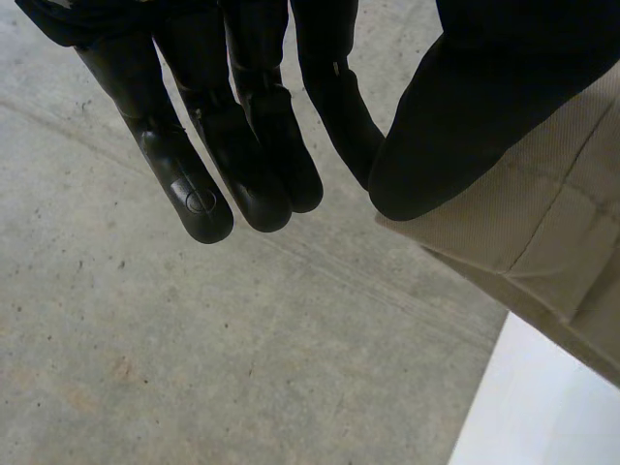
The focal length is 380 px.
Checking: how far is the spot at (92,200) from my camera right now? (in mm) 549 mm
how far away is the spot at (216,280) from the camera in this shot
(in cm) 51.4 cm
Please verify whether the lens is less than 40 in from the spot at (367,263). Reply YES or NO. YES
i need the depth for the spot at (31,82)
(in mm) 603 mm
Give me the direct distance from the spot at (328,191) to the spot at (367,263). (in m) 0.115 m
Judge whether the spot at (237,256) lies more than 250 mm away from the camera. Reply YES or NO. YES
